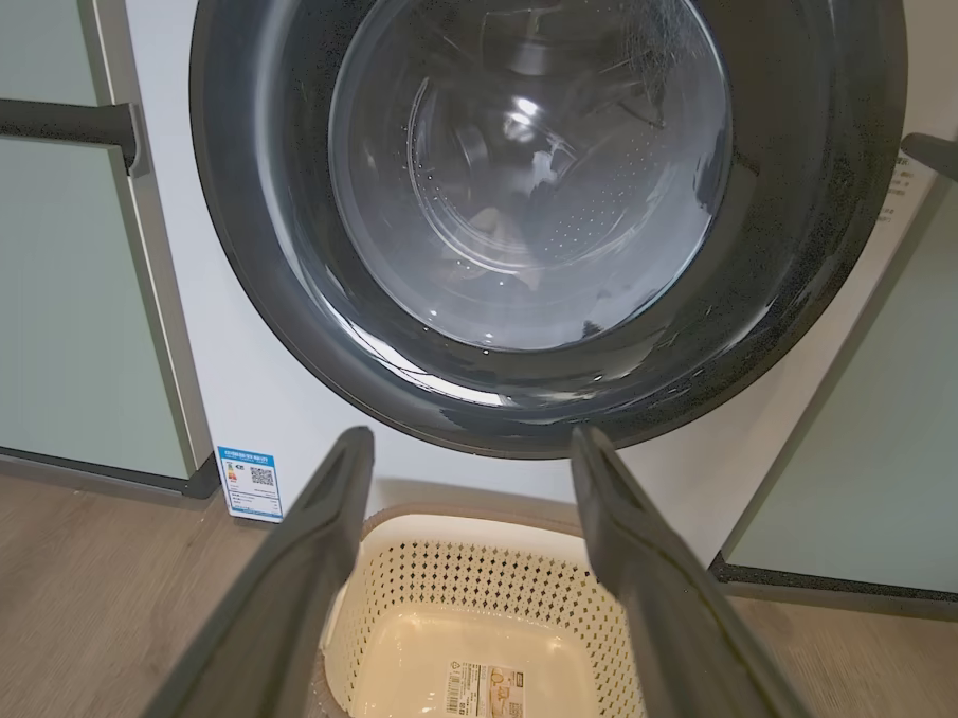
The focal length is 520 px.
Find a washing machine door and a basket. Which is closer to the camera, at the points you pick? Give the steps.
Washing machine door: at (806, 265), depth ≈ 37.1 cm
Basket: at (435, 571), depth ≈ 58.2 cm
Depths: 37.1 < 58.2
Closer: washing machine door
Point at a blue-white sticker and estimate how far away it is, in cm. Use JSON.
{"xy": [253, 483], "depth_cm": 61.2}
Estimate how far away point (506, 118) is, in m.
0.40
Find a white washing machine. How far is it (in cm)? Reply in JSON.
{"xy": [276, 424], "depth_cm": 55.6}
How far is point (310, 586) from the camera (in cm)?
7.5
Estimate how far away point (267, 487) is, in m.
0.61
